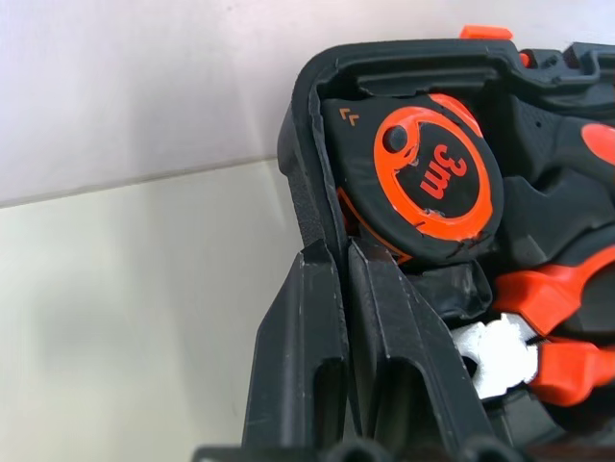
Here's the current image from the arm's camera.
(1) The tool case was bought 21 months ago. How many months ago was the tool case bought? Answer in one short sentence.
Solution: The tool case was bought 21 months ago.
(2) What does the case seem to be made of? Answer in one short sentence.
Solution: It seems to be made of black plastic.
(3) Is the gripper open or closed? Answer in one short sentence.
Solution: The gripper's fingers look closed, or nearly so, on the edge of the case.
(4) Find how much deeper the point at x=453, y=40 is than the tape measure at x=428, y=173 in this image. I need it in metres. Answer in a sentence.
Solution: The point at x=453, y=40 sits 0.022 m further back.
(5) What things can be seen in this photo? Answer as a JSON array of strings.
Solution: ["tape measure", "tool case", "orange and black tool handles", "gripper fingers", "white surface", "white wall"]
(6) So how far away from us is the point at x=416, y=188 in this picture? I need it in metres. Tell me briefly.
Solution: About 0.104 m.
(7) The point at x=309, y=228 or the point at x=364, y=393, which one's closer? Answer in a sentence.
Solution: It looks like the point at x=364, y=393 is nearer.
